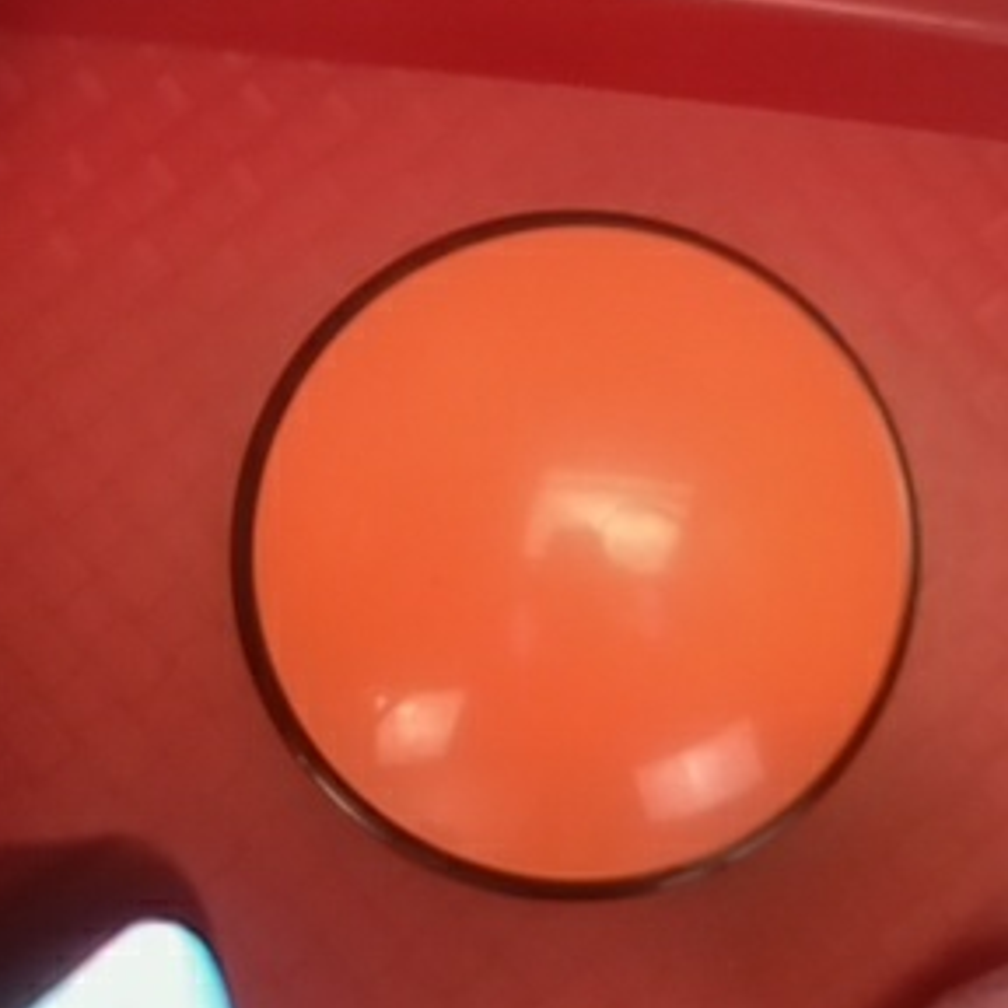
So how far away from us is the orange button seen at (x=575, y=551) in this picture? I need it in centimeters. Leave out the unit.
12.3

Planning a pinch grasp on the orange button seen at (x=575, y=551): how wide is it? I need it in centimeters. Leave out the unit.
7.3

